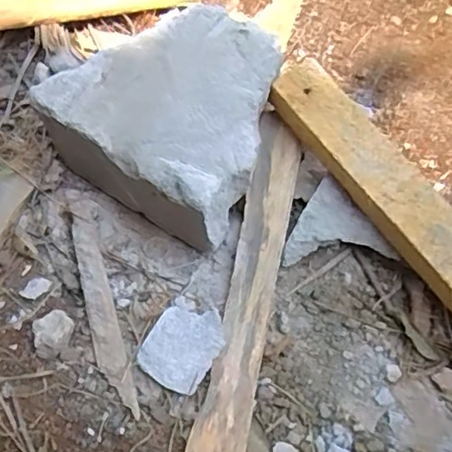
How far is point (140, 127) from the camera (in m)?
0.512
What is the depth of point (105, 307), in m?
0.504
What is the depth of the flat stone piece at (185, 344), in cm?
48.7
